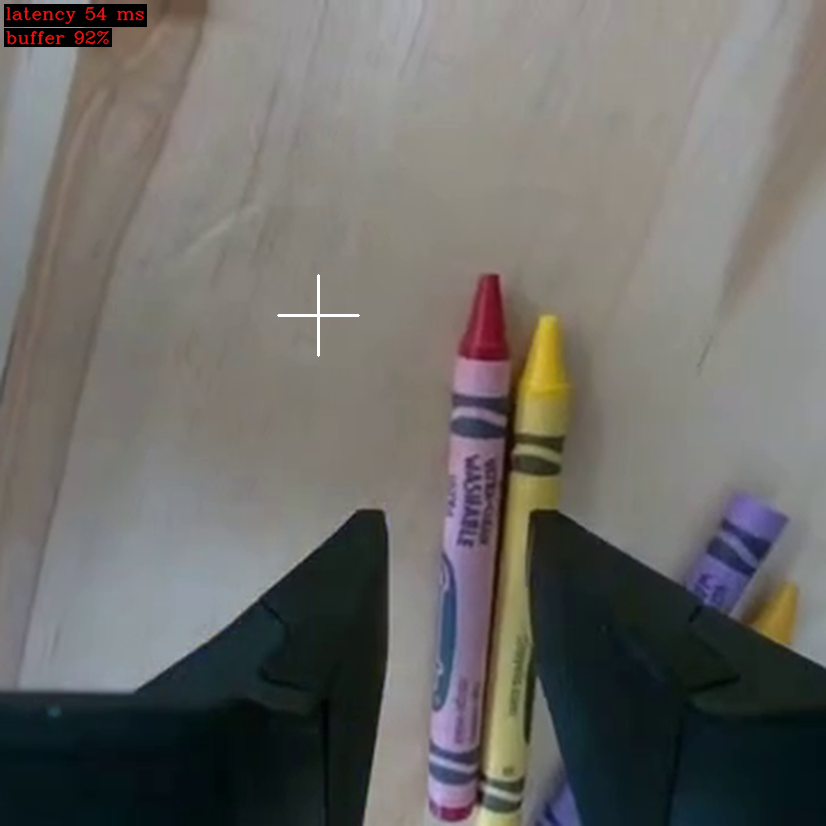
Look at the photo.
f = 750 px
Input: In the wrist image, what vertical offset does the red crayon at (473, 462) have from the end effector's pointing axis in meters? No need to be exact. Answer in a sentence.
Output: In the wrist view, the vertical jog that puts the tool tip in line with the red crayon at (473, 462) is 0.01 metres up.
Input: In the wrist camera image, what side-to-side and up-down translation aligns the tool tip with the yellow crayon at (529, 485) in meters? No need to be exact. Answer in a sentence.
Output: Lining the jaws up with the yellow crayon at (529, 485) requires a translation of 0.01 metres to the right and 0.01 metres up.
